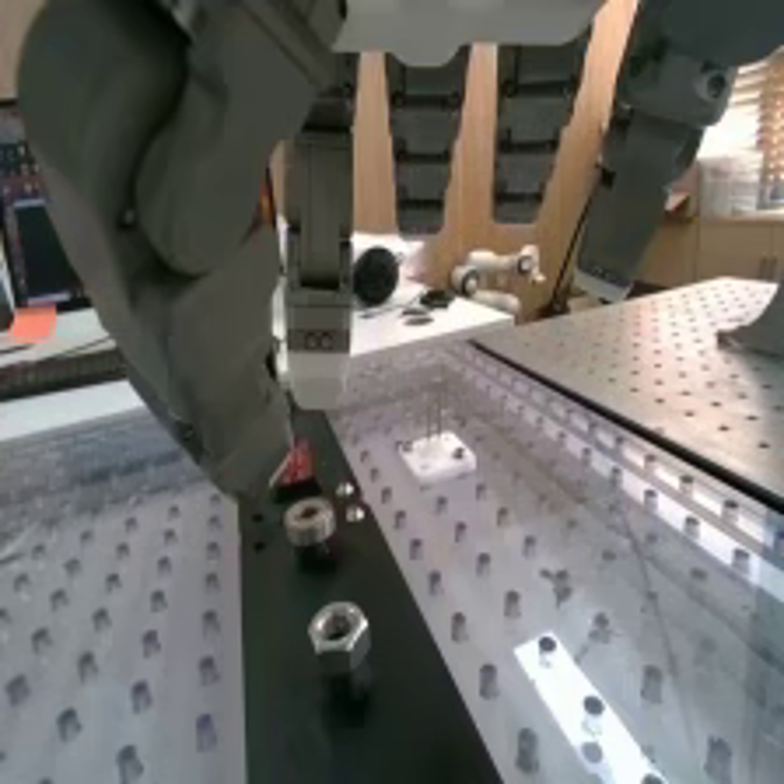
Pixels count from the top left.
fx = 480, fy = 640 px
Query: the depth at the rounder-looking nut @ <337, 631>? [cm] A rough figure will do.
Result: 17 cm.
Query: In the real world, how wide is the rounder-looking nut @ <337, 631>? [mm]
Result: 19 mm.
